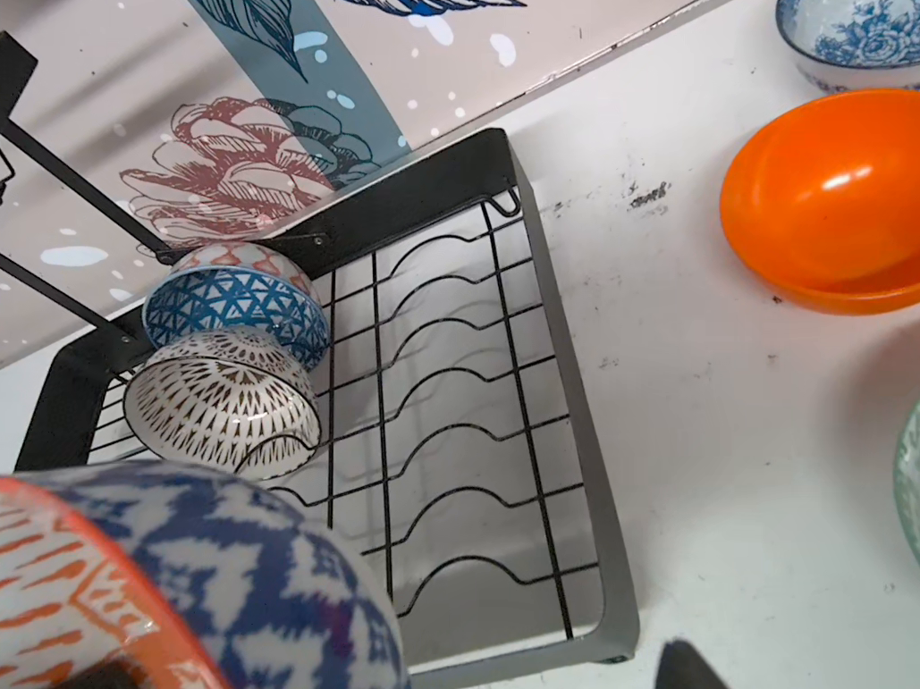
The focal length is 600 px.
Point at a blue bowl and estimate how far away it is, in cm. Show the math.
Pixel: (223, 296)
Edge pixels: (148, 298), (328, 326)
Size in the image = √((328 − 148)² + (326 − 298)²) = 182 px
Physical size ≈ 11.0 cm
Depth = focal length × physical size ÷ size in the image = 600 × 11.0 ÷ 182 = 36.3 cm
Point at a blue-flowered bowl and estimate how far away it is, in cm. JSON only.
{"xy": [902, 5], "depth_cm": 35.6}
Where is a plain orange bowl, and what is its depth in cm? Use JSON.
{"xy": [873, 188], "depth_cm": 29.6}
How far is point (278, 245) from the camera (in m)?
0.432
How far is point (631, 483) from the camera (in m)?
0.310
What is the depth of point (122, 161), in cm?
55.5
